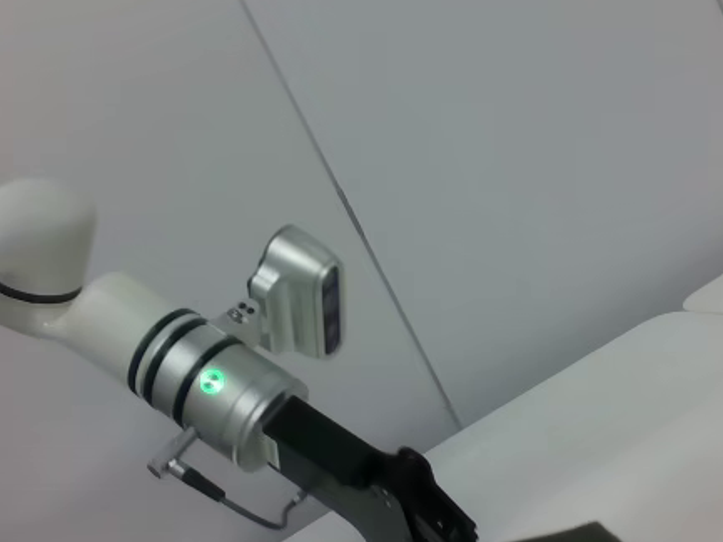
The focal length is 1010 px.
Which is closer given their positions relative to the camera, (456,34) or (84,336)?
(84,336)

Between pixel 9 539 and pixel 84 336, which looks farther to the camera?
pixel 9 539

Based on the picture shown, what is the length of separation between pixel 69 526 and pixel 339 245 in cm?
32.5

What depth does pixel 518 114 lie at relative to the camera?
3.031 ft

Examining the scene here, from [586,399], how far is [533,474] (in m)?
0.112

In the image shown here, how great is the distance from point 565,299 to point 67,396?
45.2 cm

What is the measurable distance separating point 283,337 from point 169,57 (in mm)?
311

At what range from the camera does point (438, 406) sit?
3.044 ft

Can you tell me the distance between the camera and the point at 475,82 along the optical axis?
914mm

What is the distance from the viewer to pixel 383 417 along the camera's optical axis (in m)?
0.917

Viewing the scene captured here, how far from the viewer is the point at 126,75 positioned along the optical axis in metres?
0.836

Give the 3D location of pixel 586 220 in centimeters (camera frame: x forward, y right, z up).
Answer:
(94.3, 20.9, 4.6)

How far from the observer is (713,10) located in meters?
0.951

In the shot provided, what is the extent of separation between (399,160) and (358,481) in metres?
0.427

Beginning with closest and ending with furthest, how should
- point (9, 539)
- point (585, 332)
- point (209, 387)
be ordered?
point (209, 387), point (9, 539), point (585, 332)

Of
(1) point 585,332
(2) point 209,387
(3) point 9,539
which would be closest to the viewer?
(2) point 209,387

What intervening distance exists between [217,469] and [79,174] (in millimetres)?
275

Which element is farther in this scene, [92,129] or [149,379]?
[92,129]

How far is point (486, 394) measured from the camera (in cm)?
93.5

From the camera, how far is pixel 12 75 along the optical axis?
2.644 feet

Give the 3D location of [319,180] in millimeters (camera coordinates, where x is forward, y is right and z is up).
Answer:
(893, -37, 80)

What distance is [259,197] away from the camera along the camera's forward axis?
0.882m

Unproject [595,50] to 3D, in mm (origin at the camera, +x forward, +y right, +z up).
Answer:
(932, 213, 201)
